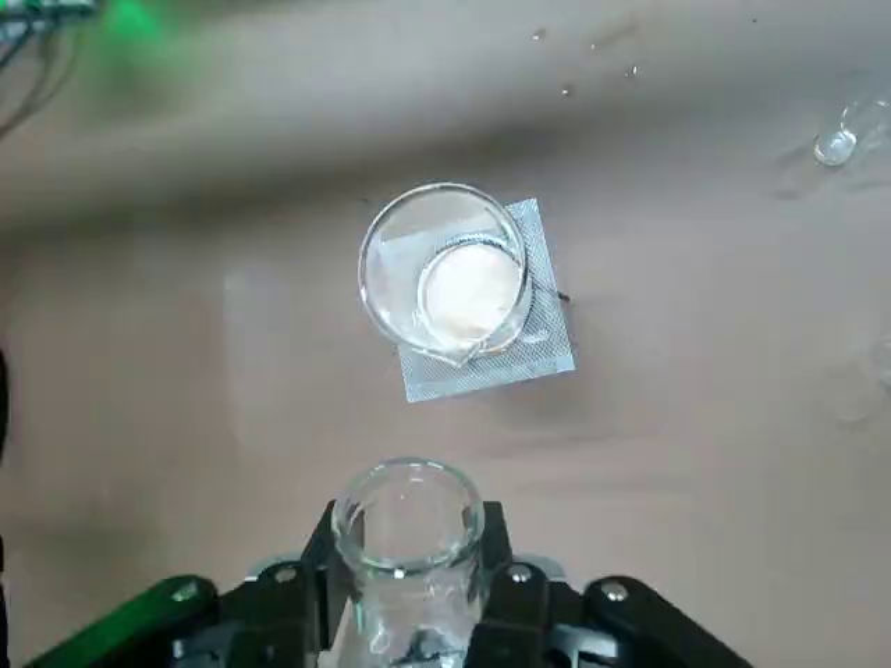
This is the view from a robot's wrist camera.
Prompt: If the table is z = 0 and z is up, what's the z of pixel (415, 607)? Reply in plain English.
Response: Pixel (415, 607) is 0.403 metres above the table.

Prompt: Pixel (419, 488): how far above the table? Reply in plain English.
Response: Relative to the table, the height of pixel (419, 488) is 0.390 metres.

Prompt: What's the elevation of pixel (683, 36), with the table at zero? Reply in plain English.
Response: Measured up from the table, pixel (683, 36) is at 0.000 metres.

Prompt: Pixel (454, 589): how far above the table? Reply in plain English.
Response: Relative to the table, the height of pixel (454, 589) is 0.402 metres.

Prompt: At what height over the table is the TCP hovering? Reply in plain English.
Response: To bring its tips level with the table, the hand must descend 0.371 metres.

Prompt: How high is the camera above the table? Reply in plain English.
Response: The camera is 0.523 metres above the table.

